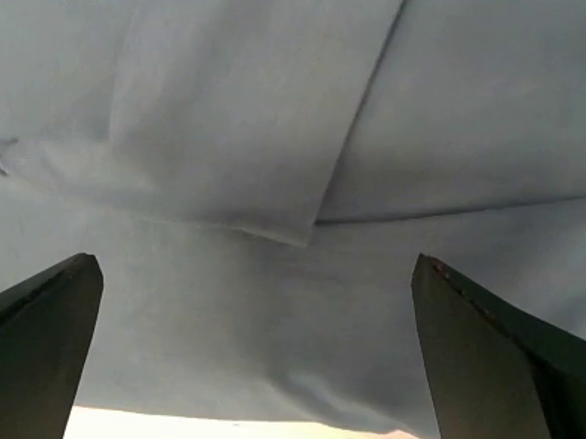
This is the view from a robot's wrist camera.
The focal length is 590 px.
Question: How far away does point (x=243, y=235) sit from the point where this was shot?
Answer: 8.4in

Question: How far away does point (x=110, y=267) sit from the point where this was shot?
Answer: 9.2in

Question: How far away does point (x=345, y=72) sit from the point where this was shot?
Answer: 7.2in

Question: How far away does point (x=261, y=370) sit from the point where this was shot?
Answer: 9.3in

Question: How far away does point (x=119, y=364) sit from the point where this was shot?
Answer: 9.9in

